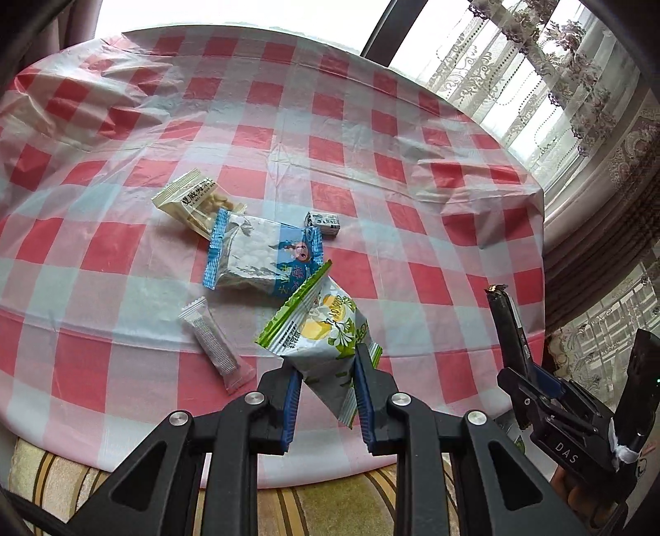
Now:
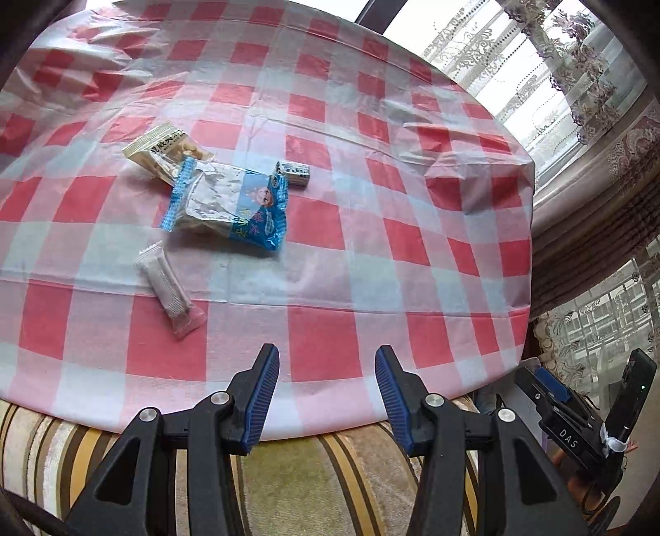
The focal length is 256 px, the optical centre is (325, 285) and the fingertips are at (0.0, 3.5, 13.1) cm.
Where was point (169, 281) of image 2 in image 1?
[217, 340]
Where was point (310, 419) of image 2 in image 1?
[358, 458]
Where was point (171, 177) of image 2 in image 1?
[206, 230]
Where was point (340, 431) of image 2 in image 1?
[383, 467]
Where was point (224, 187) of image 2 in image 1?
[262, 243]
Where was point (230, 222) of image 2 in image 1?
[273, 279]
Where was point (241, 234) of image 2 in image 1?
[284, 291]
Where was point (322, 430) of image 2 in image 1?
[368, 467]
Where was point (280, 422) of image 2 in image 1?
[331, 463]
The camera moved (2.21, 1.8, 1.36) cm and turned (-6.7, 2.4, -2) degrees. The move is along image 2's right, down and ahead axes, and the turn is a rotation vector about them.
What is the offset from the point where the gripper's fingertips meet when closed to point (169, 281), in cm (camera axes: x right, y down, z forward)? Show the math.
Match in image 1: (217, 340)
Lens distortion: too large to triangulate
Depth by eye ~ 14.3 cm
Right of the camera ~ -10.1 cm
Down from the camera ~ -0.3 cm
From the fingertips = (right, down, depth) - fingertips = (-10.1, -0.3, 14.3) - (0.0, 3.5, 13.1) = (-10.1, -3.8, 1.2) cm
Between the fingers? no
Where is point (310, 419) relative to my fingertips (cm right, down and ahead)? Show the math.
Match in image 1: (358, 458)
Lens distortion: too large to triangulate
Depth by eye ~ 15.1 cm
Right of the camera ~ -1.0 cm
Down from the camera ~ 8.8 cm
From the fingertips = (right, down, depth) - fingertips = (-1.0, 8.8, 15.1) - (0.0, 3.5, 13.1) = (-1.0, 5.3, 2.0) cm
Between the fingers? no
